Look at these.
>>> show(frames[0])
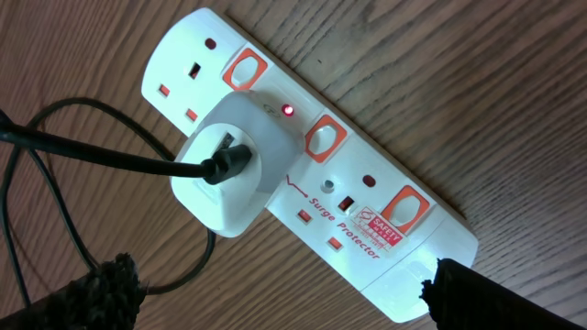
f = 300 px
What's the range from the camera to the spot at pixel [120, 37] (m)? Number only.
0.202
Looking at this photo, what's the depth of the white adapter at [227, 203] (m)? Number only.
0.137
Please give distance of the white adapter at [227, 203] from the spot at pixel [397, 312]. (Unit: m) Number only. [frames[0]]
0.111
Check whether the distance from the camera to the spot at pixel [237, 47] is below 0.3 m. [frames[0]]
Yes
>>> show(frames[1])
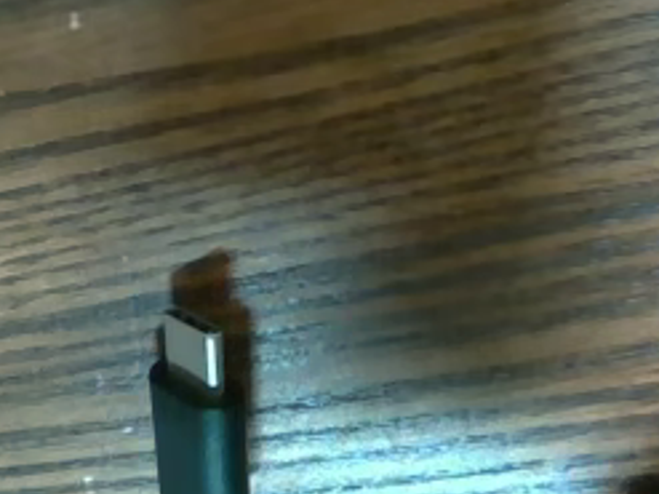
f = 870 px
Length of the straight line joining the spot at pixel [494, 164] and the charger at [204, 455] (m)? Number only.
0.044
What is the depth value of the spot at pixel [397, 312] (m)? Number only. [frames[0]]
0.162
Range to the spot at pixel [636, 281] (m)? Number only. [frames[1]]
0.091
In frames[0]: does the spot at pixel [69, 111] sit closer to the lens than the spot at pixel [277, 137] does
No
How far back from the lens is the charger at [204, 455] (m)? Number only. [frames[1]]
0.096
